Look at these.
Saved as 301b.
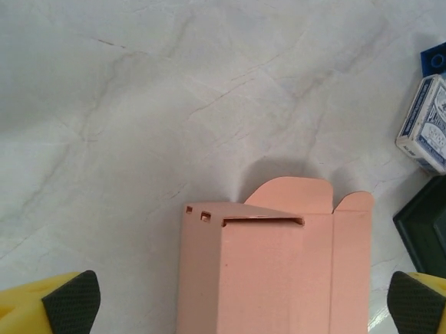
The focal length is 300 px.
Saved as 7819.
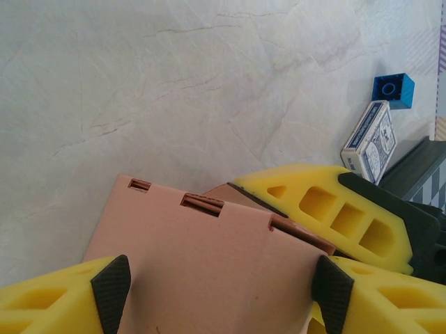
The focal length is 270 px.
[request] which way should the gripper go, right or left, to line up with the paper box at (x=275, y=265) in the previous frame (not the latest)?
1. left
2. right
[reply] 2
